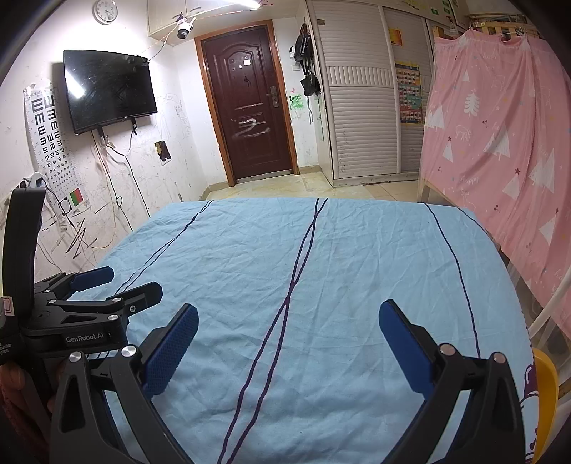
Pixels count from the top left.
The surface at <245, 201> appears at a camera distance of 36cm.
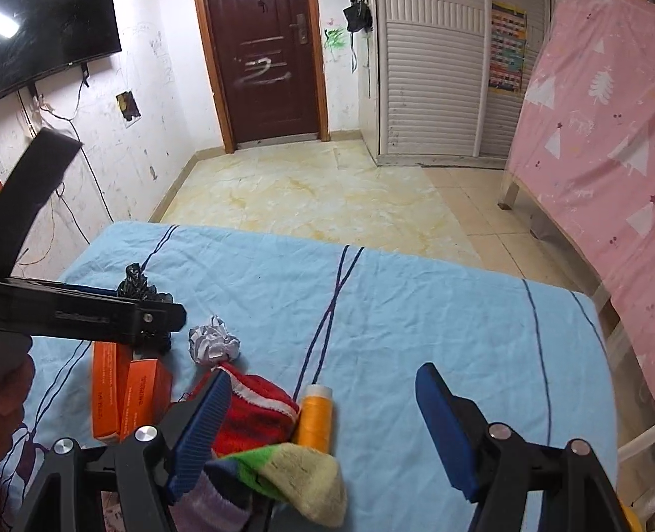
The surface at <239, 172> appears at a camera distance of 214cm.
